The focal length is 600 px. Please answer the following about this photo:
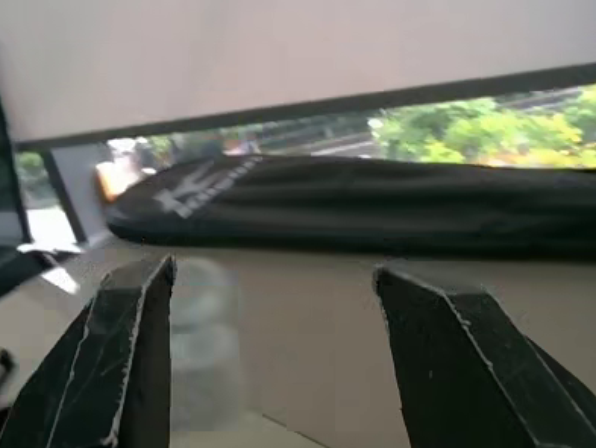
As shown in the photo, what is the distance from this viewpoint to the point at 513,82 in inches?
31.30

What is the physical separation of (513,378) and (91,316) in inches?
2.00

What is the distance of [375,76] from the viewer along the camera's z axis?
88.5cm

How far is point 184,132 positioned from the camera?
112.5cm

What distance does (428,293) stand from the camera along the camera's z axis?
8.6cm

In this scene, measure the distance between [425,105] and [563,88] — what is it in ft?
0.60

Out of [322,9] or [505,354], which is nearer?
[505,354]

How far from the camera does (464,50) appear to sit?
802 mm

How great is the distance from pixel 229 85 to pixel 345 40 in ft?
0.77

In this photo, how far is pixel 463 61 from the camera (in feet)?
2.66

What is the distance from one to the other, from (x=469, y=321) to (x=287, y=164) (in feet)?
2.05

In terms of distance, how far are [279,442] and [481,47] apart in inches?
24.04

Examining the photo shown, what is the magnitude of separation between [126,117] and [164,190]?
1.622 ft

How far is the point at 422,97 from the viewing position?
2.852 ft

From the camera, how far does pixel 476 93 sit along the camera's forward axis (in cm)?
82.8

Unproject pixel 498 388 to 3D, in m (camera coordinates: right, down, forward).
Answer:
(0.022, 0.018, 0.068)

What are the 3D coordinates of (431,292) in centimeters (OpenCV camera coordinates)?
(1.8, 1.0, 8.5)

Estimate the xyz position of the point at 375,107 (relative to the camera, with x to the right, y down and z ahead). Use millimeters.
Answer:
(115, -176, 911)

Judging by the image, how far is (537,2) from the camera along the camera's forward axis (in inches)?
28.61
